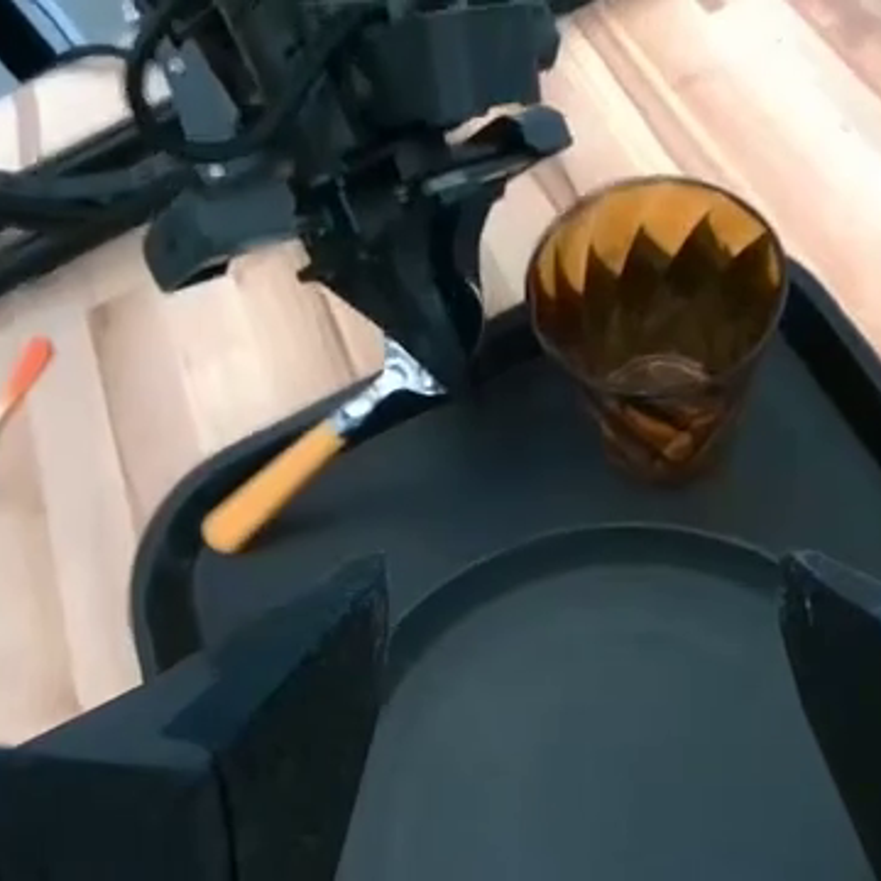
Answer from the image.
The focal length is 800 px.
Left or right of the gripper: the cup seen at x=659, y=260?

right

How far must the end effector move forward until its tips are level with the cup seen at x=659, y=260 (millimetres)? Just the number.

233

